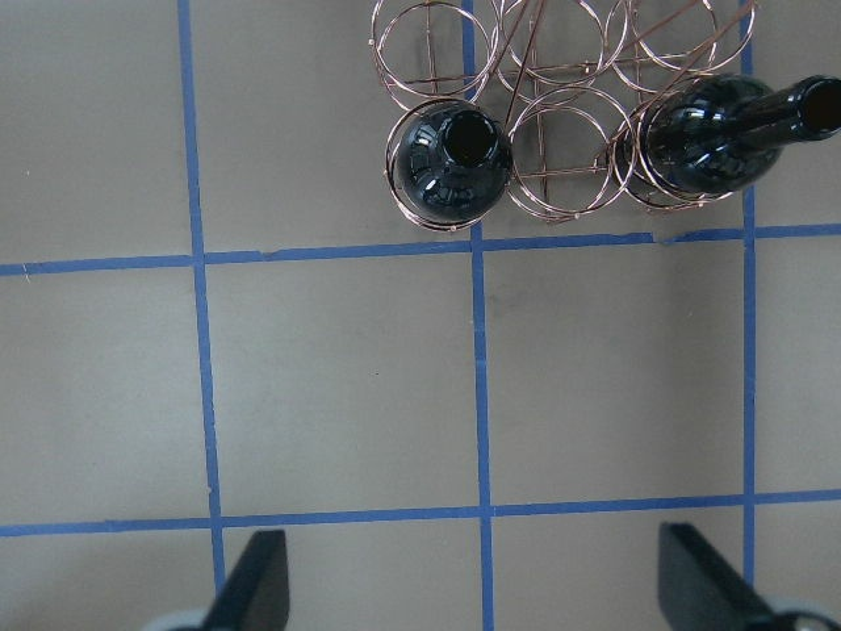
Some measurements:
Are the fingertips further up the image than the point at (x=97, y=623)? yes
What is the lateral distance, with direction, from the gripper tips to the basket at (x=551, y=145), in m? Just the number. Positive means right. +0.097
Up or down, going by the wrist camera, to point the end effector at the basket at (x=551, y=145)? up
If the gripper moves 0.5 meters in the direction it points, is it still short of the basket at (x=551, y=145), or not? no
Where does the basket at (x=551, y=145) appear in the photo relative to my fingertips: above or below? above
